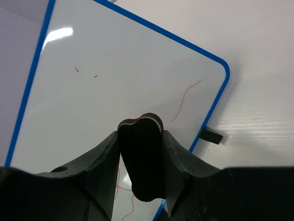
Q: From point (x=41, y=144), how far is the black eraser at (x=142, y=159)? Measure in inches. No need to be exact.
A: Approximately 5 in.
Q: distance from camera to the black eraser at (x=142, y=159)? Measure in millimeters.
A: Approximately 143 mm.
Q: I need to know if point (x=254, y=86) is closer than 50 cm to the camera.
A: Yep.
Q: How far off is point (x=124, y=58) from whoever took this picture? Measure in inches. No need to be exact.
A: Approximately 8 in.
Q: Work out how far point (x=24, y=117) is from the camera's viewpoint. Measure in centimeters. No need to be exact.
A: Approximately 20 cm.
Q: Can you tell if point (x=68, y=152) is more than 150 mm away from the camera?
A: Yep.
